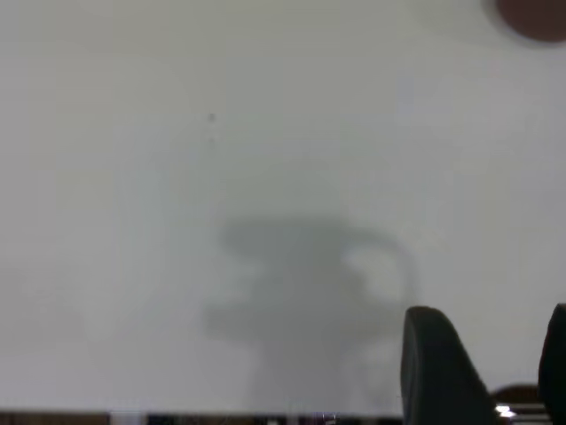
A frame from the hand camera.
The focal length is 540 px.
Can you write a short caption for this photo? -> A gripper's dark fingers hover over a pale, mostly bare surface with a soft grey shadow on it.
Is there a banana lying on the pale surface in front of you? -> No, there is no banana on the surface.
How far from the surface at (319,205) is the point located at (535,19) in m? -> About 0.216 m
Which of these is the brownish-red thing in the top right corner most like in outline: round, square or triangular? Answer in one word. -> Round
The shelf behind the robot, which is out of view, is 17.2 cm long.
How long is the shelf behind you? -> 17.2 cm
